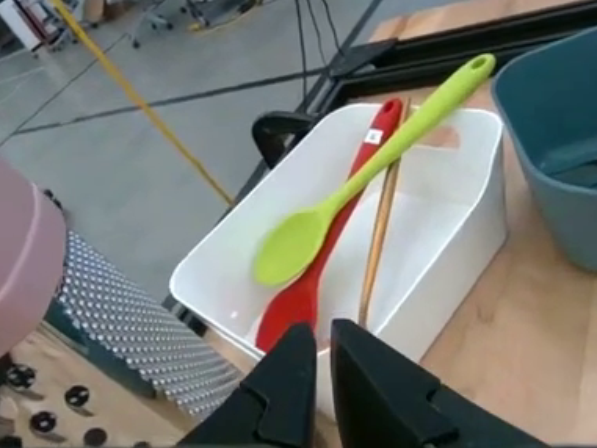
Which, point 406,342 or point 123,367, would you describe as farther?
point 406,342

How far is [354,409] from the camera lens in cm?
8.3

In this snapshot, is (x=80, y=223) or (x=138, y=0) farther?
(x=138, y=0)

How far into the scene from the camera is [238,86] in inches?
120.00

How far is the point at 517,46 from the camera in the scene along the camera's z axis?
473mm

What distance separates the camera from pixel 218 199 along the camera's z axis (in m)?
2.232

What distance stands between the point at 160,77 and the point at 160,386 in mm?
3988

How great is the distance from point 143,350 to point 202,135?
8.838 feet

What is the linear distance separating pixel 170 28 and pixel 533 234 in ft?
16.371

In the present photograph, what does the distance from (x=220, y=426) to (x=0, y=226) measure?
0.113 m

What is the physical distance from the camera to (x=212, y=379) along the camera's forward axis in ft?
0.715

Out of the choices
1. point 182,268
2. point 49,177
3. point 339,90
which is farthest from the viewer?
point 49,177

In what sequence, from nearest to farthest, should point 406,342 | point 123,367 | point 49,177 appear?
point 123,367 < point 406,342 < point 49,177

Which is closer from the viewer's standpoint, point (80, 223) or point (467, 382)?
point (467, 382)

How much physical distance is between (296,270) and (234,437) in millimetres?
271

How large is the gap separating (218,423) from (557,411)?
0.786 ft

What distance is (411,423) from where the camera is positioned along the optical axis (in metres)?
0.062

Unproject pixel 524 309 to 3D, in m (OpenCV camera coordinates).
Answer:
(0.129, 0.049, 0.295)

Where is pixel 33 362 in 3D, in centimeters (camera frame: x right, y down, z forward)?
(-7.7, 4.0, 14.1)

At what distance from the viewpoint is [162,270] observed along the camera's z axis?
2.009 m

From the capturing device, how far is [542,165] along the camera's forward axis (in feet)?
1.191

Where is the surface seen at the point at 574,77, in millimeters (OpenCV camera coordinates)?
(176, -93, 339)

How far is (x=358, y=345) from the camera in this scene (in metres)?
0.090
